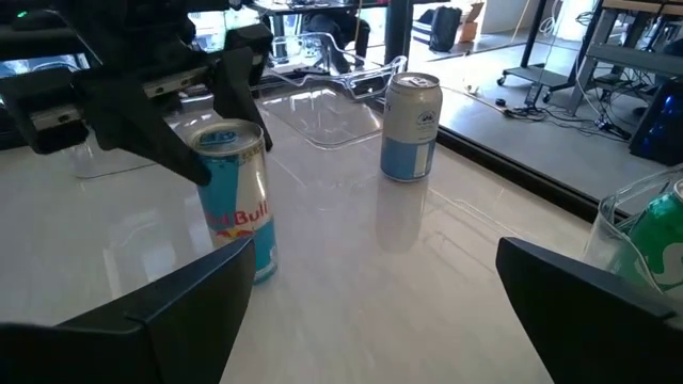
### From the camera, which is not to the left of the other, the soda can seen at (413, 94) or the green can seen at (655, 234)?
The green can

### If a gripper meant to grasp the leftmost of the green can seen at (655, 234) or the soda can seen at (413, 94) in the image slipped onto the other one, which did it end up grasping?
The green can

